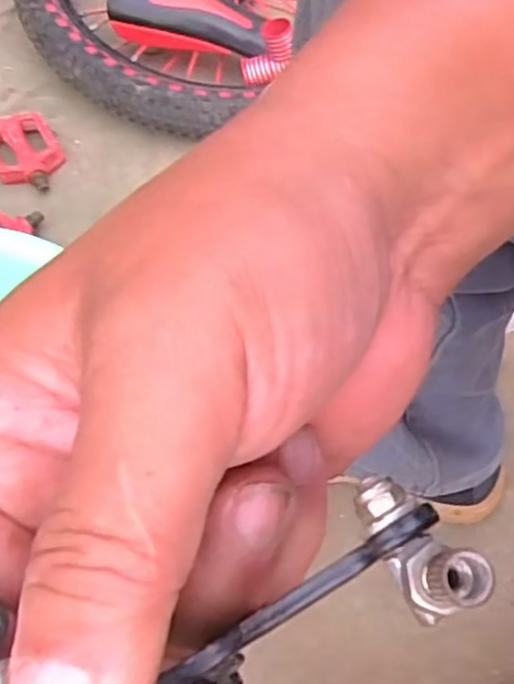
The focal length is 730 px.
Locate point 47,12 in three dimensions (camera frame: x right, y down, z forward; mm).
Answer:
(-225, -354, 791)

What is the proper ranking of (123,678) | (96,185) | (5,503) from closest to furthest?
1. (123,678)
2. (5,503)
3. (96,185)

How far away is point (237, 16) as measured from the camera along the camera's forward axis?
31.24 inches

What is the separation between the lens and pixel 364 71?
0.480 ft

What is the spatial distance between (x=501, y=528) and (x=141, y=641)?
1.856 feet

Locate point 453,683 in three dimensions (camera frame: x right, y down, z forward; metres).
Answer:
(0.154, 0.267, 0.565)

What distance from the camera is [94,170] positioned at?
30.73 inches

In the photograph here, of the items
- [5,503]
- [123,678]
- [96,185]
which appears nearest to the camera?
[123,678]

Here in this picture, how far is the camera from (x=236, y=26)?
0.790m

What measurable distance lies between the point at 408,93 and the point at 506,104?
0.025m

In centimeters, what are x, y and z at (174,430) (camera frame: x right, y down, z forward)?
(-1.2, 1.3, 10.6)

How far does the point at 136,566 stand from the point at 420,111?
102 mm

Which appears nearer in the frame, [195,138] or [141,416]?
[141,416]

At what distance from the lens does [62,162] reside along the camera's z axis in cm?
77.8

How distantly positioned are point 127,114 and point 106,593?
2.434 feet

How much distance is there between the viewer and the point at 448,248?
0.509 ft

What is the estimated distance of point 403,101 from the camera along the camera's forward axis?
0.145m

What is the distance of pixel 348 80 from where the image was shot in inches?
5.71

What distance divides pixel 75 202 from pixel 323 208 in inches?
26.41

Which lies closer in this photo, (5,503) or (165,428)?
(165,428)

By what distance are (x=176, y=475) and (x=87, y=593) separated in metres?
0.020

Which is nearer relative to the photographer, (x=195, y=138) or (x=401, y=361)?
(x=401, y=361)

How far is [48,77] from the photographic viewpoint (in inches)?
32.98
